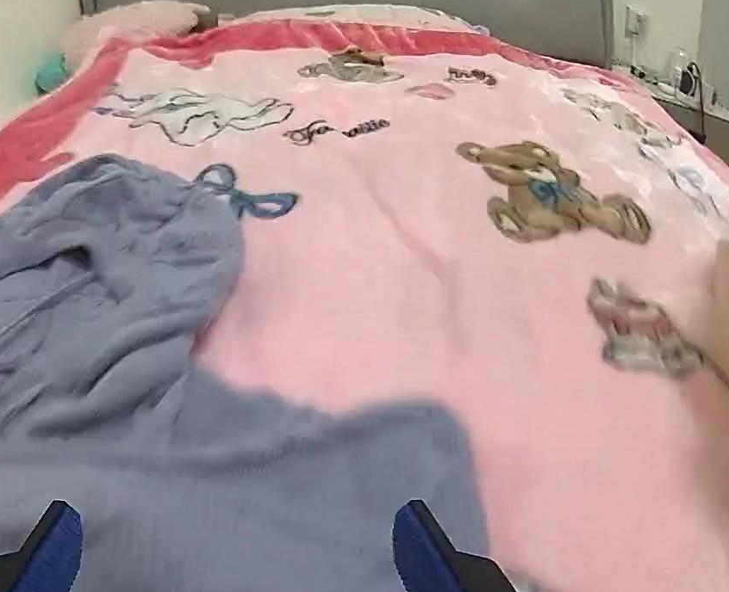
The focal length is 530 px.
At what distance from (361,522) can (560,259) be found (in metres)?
0.295

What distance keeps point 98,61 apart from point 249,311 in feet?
2.969

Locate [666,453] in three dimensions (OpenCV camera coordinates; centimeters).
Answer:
(18.9, 8.4, 27.4)

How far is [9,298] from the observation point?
33.8 cm

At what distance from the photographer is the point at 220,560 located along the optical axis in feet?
0.591

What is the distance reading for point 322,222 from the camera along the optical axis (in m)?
0.444

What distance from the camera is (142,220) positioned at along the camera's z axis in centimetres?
39.8

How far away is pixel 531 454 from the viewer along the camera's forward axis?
10.68 inches

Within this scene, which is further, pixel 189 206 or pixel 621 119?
pixel 621 119

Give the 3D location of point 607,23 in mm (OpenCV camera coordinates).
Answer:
(757, -809, 1298)

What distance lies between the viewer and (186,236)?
0.371m

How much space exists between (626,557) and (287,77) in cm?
84.4

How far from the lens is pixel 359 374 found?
311 millimetres

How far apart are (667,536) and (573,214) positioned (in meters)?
0.330

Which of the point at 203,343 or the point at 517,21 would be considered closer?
the point at 203,343

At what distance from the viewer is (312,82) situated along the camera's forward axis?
0.826 meters

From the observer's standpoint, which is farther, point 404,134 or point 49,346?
point 404,134

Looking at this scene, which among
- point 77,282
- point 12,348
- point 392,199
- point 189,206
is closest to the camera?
point 12,348

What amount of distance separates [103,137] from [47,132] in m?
0.128

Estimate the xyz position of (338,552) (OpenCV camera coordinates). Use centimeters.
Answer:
(-0.7, 10.6, 20.2)

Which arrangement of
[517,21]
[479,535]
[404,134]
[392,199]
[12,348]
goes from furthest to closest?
[517,21], [404,134], [392,199], [12,348], [479,535]

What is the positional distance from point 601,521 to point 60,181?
0.506 metres

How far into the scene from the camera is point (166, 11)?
1.126m
